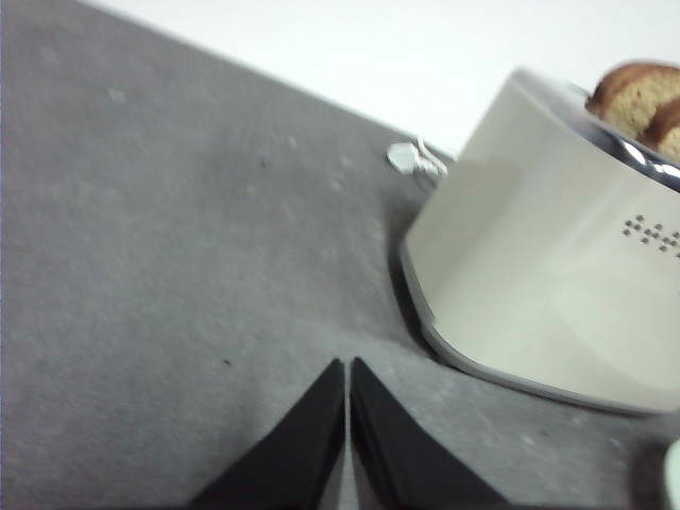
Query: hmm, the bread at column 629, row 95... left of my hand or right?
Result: right
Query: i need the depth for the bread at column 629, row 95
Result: around 0.323 m
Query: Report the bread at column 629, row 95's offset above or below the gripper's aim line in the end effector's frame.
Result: up 0.058 m
